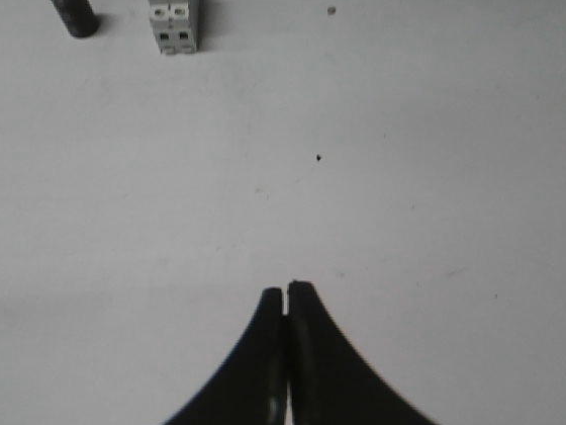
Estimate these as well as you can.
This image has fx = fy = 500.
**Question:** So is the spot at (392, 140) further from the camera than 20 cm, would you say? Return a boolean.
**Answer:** True

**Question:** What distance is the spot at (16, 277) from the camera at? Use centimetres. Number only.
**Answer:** 38.1

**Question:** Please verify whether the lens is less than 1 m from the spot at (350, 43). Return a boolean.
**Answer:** True

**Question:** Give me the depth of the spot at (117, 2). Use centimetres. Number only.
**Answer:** 50.3

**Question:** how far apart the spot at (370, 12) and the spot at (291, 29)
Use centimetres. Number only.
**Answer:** 8.2

